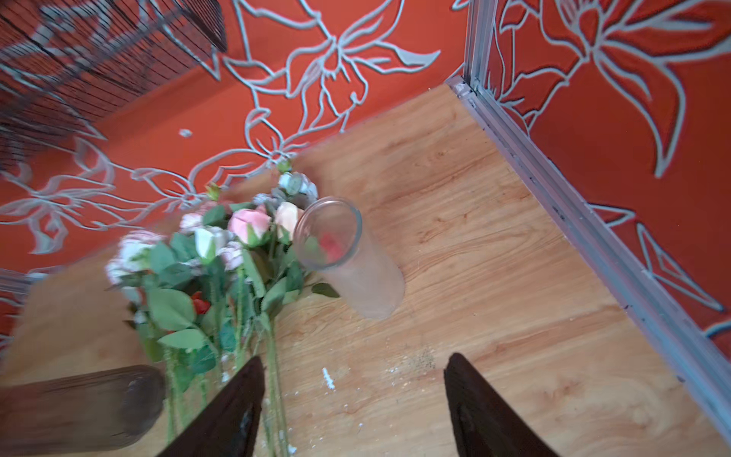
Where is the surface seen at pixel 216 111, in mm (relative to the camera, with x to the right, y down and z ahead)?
(-263, -190, 478)

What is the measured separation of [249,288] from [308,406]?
0.182 meters

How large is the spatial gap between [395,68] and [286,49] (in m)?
0.210

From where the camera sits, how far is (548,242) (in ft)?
1.159

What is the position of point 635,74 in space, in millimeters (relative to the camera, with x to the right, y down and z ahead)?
(300, -148, 275)

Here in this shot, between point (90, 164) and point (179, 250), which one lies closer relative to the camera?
point (179, 250)

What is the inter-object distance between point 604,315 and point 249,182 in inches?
24.84

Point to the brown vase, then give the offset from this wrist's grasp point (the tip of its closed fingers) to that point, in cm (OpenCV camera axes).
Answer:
(79,408), offset (-35.6, 17.5, 23.3)

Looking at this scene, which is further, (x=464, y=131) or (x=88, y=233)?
(x=88, y=233)

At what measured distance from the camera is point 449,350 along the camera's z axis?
0.333m

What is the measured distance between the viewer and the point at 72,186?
51.3 cm

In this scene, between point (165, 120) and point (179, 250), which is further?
point (165, 120)

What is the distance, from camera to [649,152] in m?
0.292

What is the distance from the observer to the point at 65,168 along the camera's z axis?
0.483 m

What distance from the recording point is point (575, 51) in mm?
330

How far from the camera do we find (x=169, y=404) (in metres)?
0.399

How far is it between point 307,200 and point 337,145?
157 millimetres

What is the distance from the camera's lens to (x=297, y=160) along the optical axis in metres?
0.566
